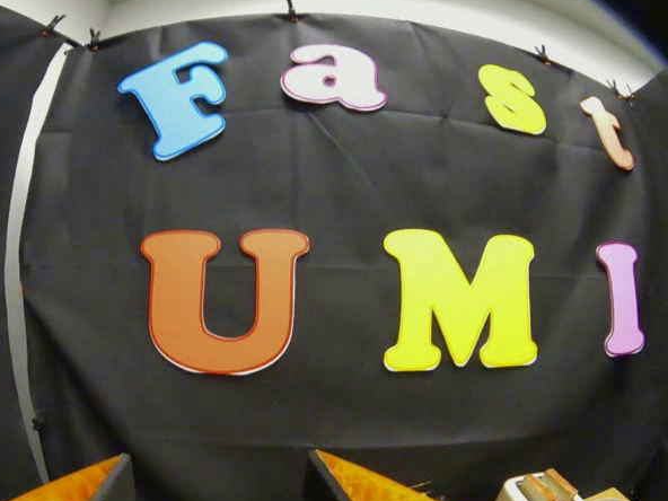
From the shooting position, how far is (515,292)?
0.729 m

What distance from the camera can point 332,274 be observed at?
0.680 m

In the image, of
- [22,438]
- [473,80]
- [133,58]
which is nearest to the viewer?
[22,438]

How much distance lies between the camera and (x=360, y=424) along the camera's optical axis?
2.027ft

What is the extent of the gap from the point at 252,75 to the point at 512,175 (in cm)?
66.2

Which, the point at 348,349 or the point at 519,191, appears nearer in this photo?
the point at 348,349

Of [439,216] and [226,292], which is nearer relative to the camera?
[226,292]

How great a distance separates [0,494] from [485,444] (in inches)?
42.46

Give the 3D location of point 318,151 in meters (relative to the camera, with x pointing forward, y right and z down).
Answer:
(0.735, -0.021, -0.235)

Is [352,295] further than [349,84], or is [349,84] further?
[349,84]

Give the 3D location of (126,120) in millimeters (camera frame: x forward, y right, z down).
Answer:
(691, -443, -370)

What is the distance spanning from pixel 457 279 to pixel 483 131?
43.5cm

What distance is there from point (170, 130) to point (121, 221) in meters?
0.259

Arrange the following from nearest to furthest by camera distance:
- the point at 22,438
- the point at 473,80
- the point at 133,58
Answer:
the point at 22,438 < the point at 133,58 < the point at 473,80

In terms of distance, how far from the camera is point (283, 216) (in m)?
0.695

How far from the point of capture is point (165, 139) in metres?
0.695

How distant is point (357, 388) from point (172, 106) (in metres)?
0.791

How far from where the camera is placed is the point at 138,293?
0.611 meters

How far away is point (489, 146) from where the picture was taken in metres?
0.804

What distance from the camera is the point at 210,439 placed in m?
0.564

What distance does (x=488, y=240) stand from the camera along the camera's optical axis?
0.751 metres

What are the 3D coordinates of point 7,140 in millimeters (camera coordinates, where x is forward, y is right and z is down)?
(542, -699, -346)

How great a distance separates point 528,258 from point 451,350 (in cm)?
30.9
